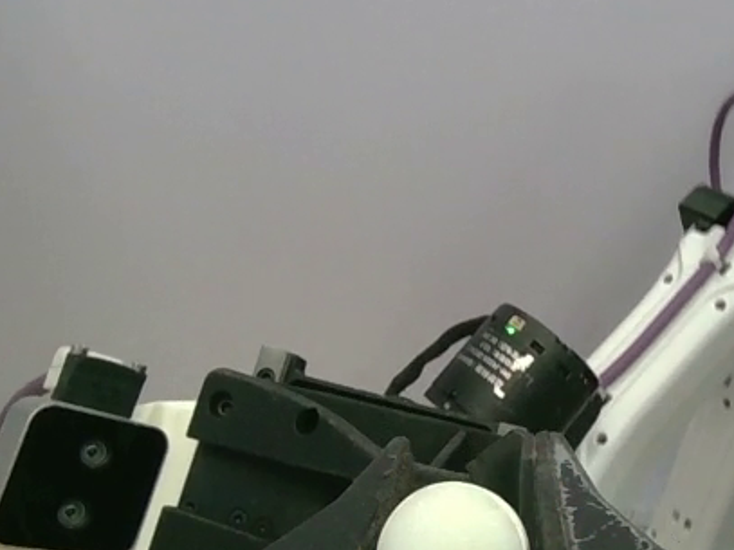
From the camera's point of view, is the spot at pixel (x=45, y=336) more than 1.6 m away? (Y/N) Answer: N.
The spot at pixel (x=24, y=152) and the spot at pixel (x=513, y=394): which is further from the camera? Answer: The spot at pixel (x=24, y=152).
i need the depth for the spot at pixel (x=105, y=33) Answer: ~0.68 m.
